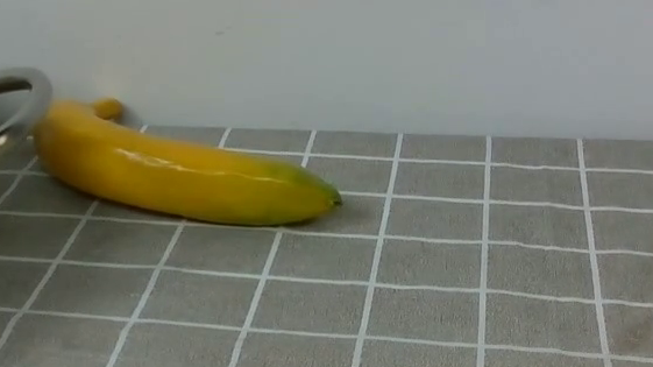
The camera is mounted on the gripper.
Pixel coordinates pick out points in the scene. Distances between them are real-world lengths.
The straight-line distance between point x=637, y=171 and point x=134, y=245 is 10.1 inches.
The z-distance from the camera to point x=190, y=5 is 22.7 inches.
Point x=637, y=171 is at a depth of 21.5 inches.
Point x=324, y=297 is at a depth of 17.7 inches.
